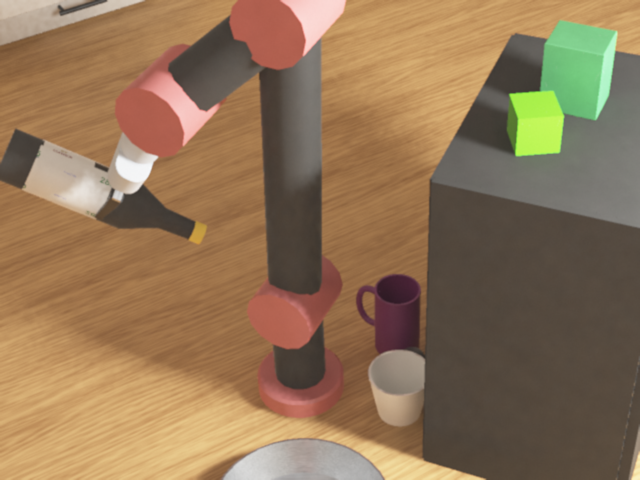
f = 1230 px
the cube at (534, 123) ↔ the cup at (398, 379) distance - 0.53 metres
lens-to-mug at (394, 312) distance - 1.78 metres
measured depth of point (50, 327) - 1.93 metres
real distance the mug at (394, 312) to the box at (579, 67) - 0.51 metres
sensor-to-cube at (534, 123) distance - 1.39 metres
range to the cup at (398, 379) - 1.78 metres
the box at (579, 67) depth from viewpoint - 1.42 metres
